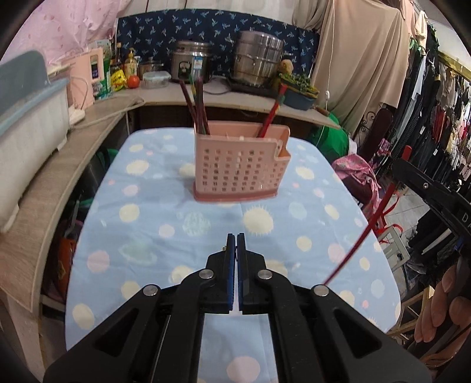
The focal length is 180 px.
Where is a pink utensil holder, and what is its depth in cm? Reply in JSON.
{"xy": [238, 165], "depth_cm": 32.0}
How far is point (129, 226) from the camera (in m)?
0.290
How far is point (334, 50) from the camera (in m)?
0.847
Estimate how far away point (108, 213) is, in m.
0.296
